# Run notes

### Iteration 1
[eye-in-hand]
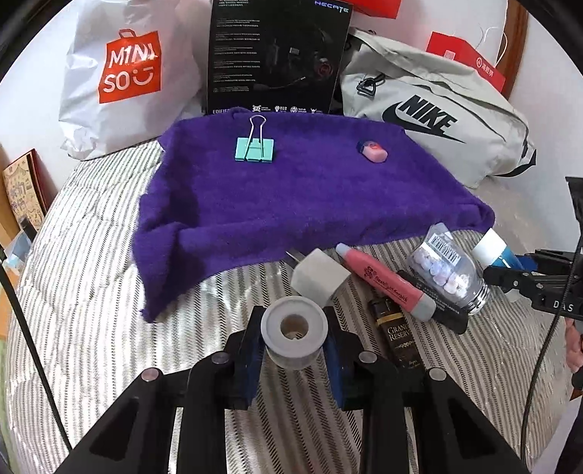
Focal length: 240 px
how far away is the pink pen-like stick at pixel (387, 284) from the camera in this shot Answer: Maybe 0.151m.
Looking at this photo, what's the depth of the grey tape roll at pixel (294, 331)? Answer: I'd say 0.100m.

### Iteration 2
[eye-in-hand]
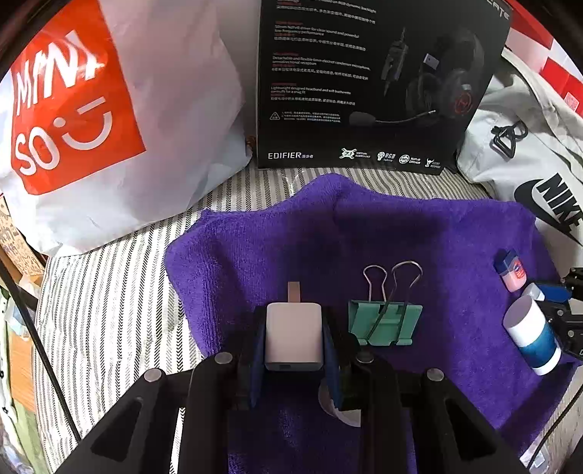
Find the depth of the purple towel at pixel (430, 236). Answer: About 0.157m.
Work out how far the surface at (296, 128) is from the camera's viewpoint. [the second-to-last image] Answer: 0.298m from the camera.
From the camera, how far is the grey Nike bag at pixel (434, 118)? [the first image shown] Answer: Close to 0.291m.
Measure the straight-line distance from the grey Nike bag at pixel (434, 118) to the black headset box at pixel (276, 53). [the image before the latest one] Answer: 0.264m
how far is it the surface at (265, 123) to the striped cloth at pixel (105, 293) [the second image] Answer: Roughly 0.176m.
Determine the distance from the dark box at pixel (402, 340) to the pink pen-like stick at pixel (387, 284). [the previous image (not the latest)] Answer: 0.040m or so.
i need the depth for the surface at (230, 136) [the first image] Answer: It's about 0.269m away.
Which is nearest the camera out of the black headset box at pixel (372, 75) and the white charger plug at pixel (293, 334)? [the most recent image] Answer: Pretty sure it's the white charger plug.
